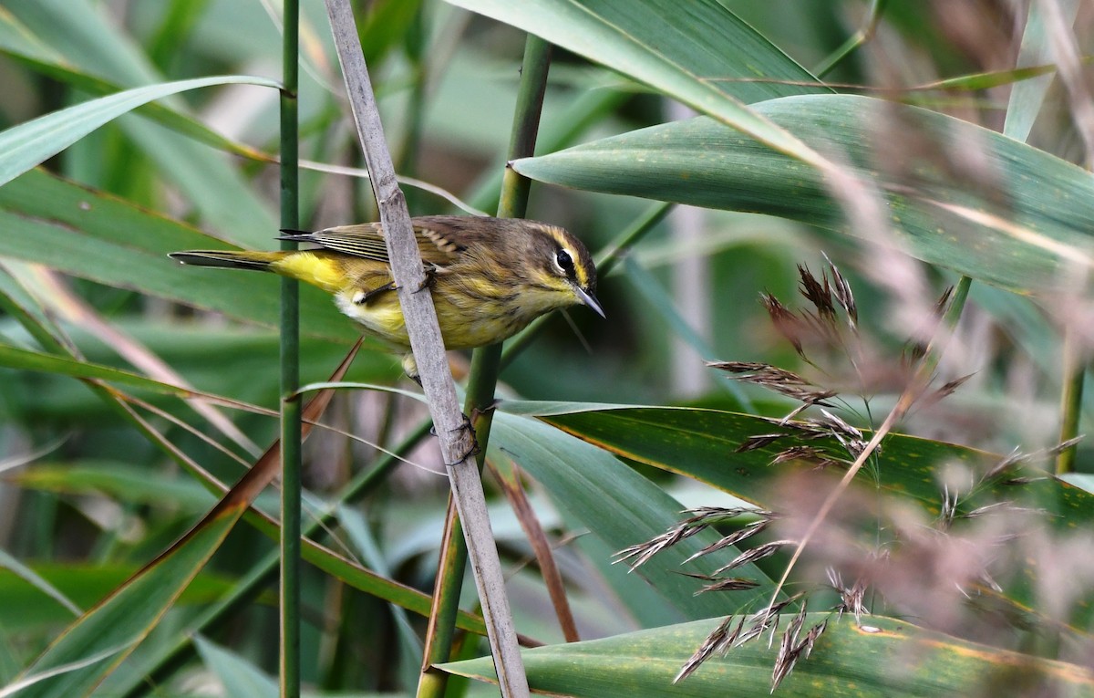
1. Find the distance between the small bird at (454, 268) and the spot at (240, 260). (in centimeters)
7.1 centimetres
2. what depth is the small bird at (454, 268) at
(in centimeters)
44.2 centimetres
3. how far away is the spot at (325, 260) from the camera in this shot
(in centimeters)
44.4 centimetres
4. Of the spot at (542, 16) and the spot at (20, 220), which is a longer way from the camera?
The spot at (20, 220)
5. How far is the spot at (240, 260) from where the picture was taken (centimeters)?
39.4 centimetres
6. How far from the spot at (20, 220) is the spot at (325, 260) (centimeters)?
10.7 centimetres
